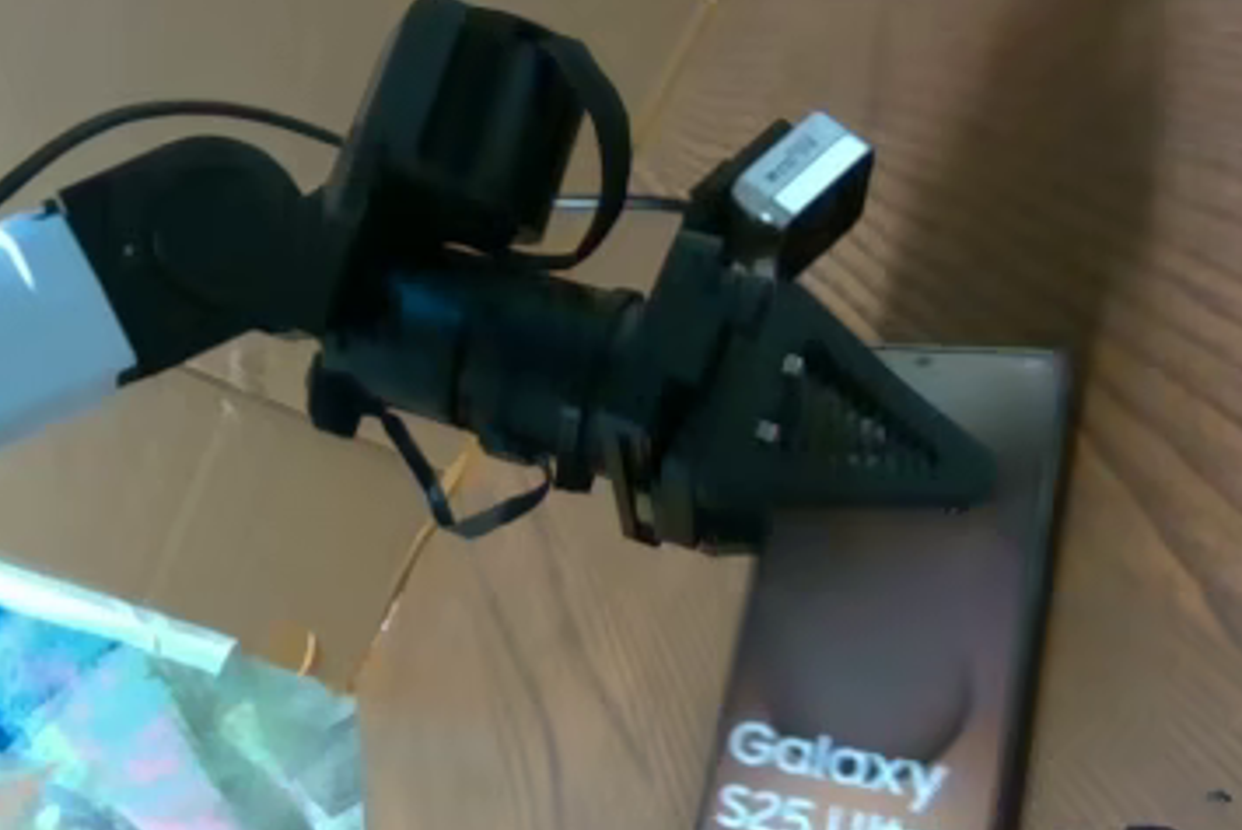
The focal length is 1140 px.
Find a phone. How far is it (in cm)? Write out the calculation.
Pixel: (862, 793)
Edge pixels: (755, 576), (1039, 639)
Apparent span = sqrt((1039 - 755)**2 + (639 - 576)**2) = 291 px
True span ~ 7.9 cm
Depth = focal length * true span / apparent span = 1140 * 7.9 / 291 = 30.9 cm
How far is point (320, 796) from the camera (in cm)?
102.1
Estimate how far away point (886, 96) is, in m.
0.48
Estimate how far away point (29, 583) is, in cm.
89.6
